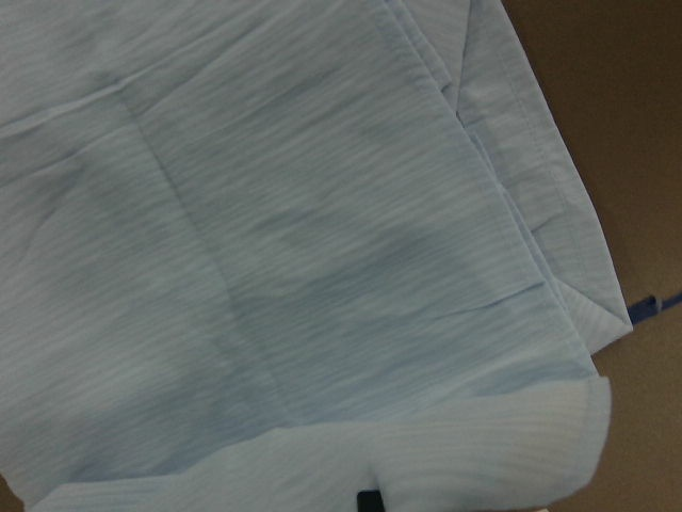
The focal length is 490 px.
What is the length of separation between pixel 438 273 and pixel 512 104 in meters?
0.093

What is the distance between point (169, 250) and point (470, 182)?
166 millimetres

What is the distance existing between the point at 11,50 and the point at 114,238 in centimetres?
11.5

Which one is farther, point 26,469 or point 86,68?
point 26,469

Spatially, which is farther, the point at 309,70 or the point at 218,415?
the point at 218,415

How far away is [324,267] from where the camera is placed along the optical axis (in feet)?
0.878

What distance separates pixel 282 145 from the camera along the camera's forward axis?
26.1cm

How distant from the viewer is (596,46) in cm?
23.9

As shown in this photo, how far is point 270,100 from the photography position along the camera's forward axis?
0.845 feet

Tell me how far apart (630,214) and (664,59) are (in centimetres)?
7.6

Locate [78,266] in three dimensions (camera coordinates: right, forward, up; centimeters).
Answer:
(-14.7, 27.4, -0.7)

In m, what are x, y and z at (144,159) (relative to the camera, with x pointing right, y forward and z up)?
(-0.107, 0.267, 0.051)

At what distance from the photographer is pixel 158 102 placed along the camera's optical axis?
0.863ft

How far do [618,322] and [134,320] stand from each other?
0.260 m

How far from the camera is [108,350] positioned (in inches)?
10.95

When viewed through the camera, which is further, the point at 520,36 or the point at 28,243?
the point at 28,243

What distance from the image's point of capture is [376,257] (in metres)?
0.265

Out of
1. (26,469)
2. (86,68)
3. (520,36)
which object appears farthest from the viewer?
(26,469)

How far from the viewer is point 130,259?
0.273m

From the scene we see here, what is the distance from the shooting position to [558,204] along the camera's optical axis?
0.824 ft

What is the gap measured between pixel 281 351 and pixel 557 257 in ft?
0.508

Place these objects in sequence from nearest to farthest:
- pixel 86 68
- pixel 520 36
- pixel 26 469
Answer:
pixel 520 36 < pixel 86 68 < pixel 26 469

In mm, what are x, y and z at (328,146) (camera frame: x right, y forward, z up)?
(-7, 258, 56)
